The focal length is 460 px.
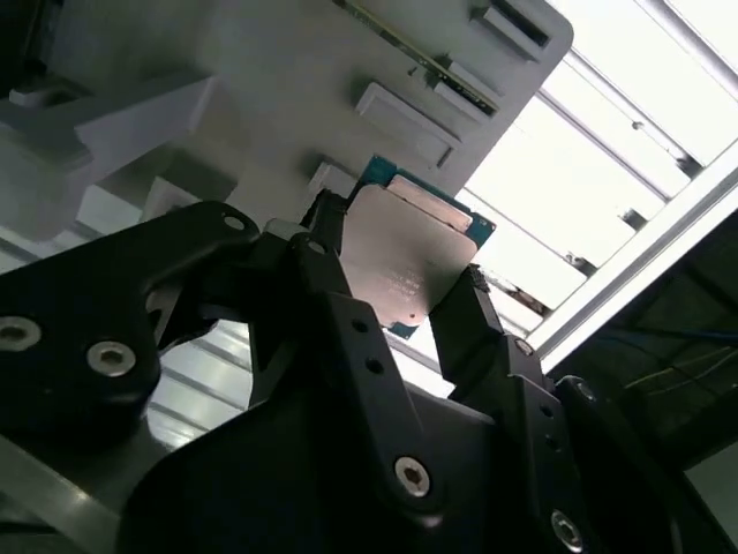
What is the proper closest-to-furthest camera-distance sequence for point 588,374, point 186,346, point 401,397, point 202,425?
1. point 401,397
2. point 186,346
3. point 202,425
4. point 588,374

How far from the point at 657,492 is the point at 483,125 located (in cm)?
19.4

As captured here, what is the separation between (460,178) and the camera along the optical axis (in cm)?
25.5

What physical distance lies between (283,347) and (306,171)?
0.177 m

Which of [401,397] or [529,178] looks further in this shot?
[529,178]

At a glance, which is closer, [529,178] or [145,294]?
[145,294]

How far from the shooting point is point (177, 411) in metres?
0.360

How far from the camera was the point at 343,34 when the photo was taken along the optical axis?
22.1 cm

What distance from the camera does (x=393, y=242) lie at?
14.5 cm

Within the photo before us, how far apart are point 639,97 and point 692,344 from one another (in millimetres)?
1310

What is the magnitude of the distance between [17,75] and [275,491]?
262 millimetres

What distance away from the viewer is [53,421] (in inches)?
2.13

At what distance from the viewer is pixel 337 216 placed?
13.5cm

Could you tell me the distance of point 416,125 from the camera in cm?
23.1

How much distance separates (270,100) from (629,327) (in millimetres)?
1276

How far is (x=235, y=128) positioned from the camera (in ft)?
0.801

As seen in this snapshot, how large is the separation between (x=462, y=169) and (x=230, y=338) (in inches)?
7.73

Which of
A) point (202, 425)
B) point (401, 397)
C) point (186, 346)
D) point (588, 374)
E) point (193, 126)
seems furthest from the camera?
point (588, 374)

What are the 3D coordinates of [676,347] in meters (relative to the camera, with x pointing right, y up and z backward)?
(0.869, -0.209, -1.270)

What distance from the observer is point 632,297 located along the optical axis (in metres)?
0.297

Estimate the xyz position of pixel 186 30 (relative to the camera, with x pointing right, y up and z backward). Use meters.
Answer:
(-0.089, 0.119, -0.221)

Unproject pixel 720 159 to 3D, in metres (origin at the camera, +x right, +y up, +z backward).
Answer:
(0.198, 0.064, -0.253)

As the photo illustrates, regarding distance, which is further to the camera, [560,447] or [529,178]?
[529,178]
